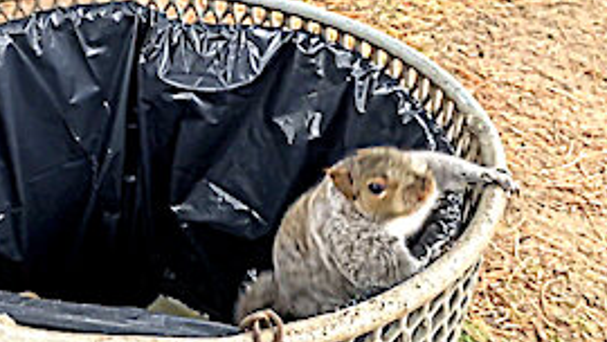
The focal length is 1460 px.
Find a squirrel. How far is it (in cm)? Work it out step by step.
Location: (358, 230)
Opposite edges: (237, 318), (459, 158)
Size in the image = √((459 − 237)² + (318 − 158)²) = 274 px
True size ≈ 21.3 cm
Depth = focal length × true size ÷ size in the image = 1460 × 21.3 ÷ 274 = 113.5 cm
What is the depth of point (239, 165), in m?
1.42
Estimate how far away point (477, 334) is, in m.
1.58
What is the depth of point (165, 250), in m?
1.54
